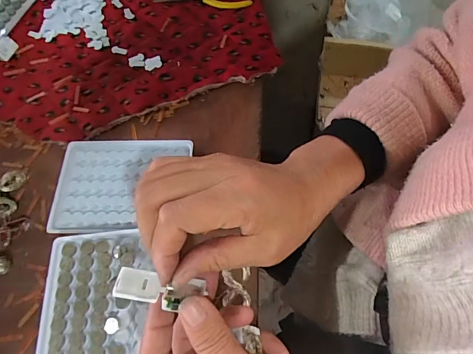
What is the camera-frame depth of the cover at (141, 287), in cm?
22.7
